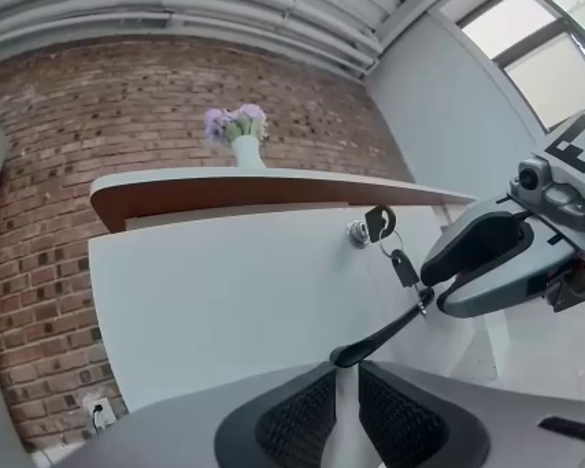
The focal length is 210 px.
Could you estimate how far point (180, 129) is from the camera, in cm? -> Its depth is about 96.8 cm.
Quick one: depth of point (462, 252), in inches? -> That's 5.4 in.
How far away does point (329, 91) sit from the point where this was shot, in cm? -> Point (329, 91) sits about 167.6 cm away.
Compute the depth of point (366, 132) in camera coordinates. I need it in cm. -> The depth is 166.1 cm.
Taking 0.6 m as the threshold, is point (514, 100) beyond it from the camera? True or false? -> True
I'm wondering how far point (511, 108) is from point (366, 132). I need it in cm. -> My estimate is 122.4 cm.
